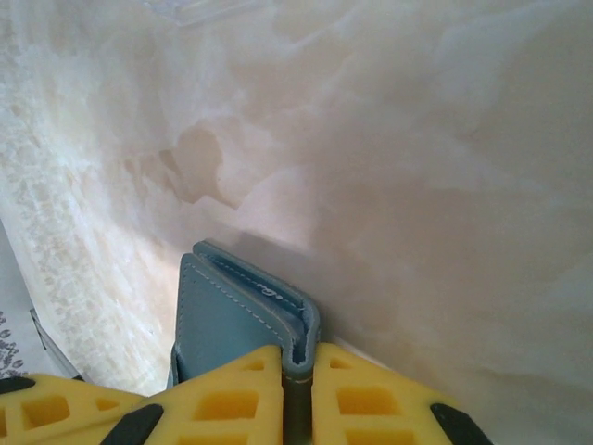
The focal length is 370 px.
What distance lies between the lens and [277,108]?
0.09m

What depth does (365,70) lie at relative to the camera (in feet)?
0.24

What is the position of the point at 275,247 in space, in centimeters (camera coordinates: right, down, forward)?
(-0.6, 0.6, 11.0)

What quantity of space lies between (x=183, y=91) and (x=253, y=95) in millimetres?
34

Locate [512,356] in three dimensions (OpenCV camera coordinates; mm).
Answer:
(42, 26, 71)

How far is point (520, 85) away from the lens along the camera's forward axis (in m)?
0.06

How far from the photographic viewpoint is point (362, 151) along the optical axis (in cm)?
8.0

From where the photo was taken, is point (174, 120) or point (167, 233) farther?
point (167, 233)

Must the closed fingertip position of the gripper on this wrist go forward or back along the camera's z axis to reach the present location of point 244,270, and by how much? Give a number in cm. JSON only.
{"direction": "forward", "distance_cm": 2.4}

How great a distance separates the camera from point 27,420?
0.10 m

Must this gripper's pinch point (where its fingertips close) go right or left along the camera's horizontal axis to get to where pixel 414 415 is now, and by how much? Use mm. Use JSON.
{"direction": "right", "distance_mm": 19}

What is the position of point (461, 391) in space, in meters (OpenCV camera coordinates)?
(0.037, 0.037, 0.082)

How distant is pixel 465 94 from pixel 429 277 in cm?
3.7

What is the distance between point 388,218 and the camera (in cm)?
8.1

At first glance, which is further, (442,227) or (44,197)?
(44,197)

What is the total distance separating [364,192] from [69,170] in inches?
8.40

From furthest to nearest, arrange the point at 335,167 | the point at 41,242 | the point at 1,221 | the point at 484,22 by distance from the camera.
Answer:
the point at 1,221 → the point at 41,242 → the point at 335,167 → the point at 484,22

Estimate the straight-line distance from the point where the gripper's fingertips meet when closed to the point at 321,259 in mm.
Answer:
28

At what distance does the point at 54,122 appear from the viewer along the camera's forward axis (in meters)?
0.22

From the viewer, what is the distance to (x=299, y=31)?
0.08 m

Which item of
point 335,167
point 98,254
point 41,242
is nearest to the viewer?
point 335,167

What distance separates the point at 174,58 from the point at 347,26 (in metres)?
0.07

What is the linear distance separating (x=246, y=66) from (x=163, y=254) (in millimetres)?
103

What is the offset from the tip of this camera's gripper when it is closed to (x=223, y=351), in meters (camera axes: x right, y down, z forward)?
(-0.023, 0.003, 0.017)

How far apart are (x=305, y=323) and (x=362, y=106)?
5.6 cm

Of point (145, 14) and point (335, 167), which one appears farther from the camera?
point (145, 14)

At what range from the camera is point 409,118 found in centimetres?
7.0
